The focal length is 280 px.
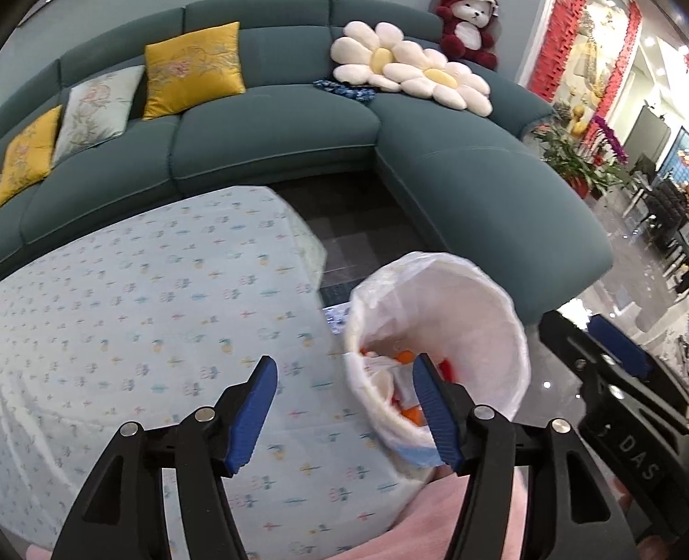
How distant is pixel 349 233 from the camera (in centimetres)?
105.6

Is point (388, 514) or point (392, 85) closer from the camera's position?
point (388, 514)

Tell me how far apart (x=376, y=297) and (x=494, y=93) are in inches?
55.06

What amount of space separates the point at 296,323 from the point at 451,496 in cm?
26.8

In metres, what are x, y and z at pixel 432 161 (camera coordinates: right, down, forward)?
(0.246, -0.334, 0.708)

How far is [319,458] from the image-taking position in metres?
0.245

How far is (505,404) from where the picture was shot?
10.92 inches

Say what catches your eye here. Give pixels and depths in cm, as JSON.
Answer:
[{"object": "pale blue cloth", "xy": [161, 318], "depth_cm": 31.3}]

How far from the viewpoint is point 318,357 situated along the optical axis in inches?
12.27

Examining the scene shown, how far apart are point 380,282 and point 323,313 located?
0.081 metres

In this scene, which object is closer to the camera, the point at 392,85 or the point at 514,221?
the point at 514,221

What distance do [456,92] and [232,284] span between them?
1231mm

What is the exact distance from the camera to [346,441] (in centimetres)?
25.9

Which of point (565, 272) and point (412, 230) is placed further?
point (412, 230)

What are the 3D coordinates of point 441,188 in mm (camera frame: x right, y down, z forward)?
(250, -236, 662)

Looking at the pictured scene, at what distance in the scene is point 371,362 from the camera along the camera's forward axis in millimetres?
455

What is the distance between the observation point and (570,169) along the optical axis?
1.185 meters

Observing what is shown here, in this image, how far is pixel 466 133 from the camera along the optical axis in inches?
32.06
